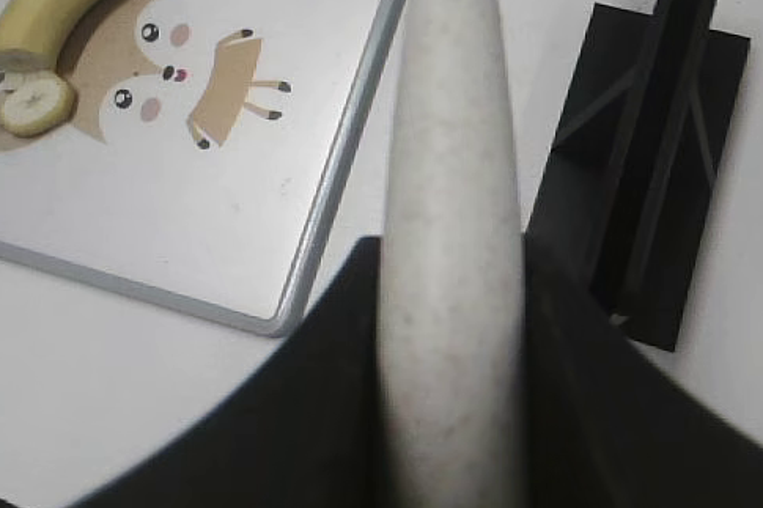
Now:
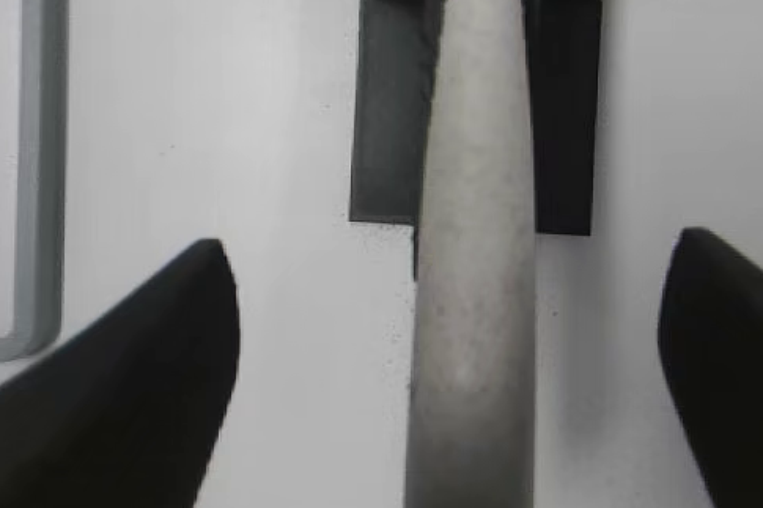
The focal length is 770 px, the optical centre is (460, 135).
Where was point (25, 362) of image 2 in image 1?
[272, 342]
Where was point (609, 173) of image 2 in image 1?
[696, 315]
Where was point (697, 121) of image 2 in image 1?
out of view
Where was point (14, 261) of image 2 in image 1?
[289, 272]
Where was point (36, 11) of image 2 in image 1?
[349, 121]
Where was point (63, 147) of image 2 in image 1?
[337, 207]
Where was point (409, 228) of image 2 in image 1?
hidden
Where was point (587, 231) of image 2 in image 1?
[672, 352]
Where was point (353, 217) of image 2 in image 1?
hidden
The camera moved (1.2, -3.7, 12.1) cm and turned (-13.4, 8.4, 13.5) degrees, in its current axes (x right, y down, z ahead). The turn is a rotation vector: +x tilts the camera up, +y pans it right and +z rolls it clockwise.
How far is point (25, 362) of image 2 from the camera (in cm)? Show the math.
Same point in image 1: (272, 342)
Lens distortion: small
Corrected for the turn = (272, 342) rotated by (13.4, -8.4, -13.5) degrees = (192, 214)
Shift in x = 192 - 25 = 167 px
Pixels from centre = 192 - 460 = -268 px
Depth = (focal length · move right - pixels from centre · move ahead) / shift = (770 · 1.2 - (-268) · 12.1) / 167 = (924 - (-3242.8)) / 167 = 4166.8 / 167 = 25.0 cm
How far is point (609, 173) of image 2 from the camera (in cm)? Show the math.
Same point in image 1: (696, 315)
Lens distortion: small
Corrected for the turn = (696, 315) rotated by (13.4, -8.4, -13.5) degrees = (587, 86)
Shift in y = 86 - 173 = -87 px
Pixels from centre = 86 - 135 = -49 px
Depth = (focal length · move down - pixels from centre · move ahead) / shift = (770 · (-3.7) - (-49) · 12.1) / (-87) = (-2849 - (-592.9)) / (-87) = -2256.1 / (-87) = 25.9 cm
